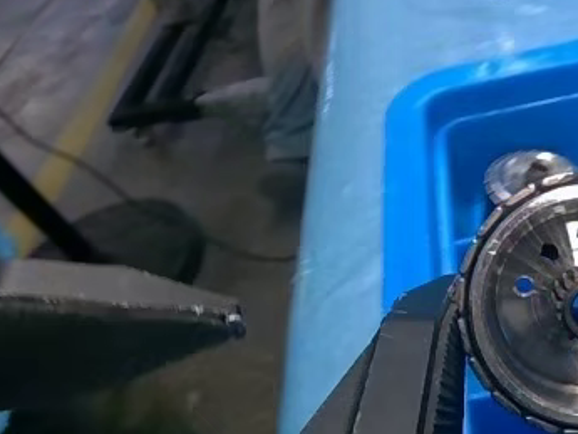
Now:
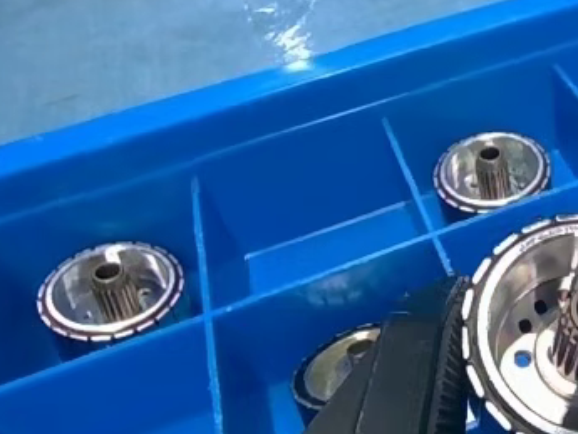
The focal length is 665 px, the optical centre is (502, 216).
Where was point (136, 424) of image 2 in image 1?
hidden
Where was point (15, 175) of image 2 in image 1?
[487, 86]
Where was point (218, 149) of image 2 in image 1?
out of view
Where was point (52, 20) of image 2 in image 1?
out of view
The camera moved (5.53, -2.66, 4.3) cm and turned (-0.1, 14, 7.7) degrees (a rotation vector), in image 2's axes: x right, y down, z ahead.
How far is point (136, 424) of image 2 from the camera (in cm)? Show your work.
Match in image 1: hidden, so can't triangulate
Estimated depth ≈ 15.7 cm
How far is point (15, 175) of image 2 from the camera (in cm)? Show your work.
Match in image 1: (487, 86)
Lens distortion: small
Without the rotation = (487, 86) rotated by (0.1, -14, -7.7) degrees = (302, 94)
Disparity in x = 302 - 15 = 287 px
Pixels from centre = 302 - 502 = -200 px
Depth = (focal length * move right - pixels from centre * move ahead) / disparity = (665 * 5.53 - (-200) * 4.3) / 287 = (3677.45 - (-860)) / 287 = 4537.45 / 287 = 15.8 cm
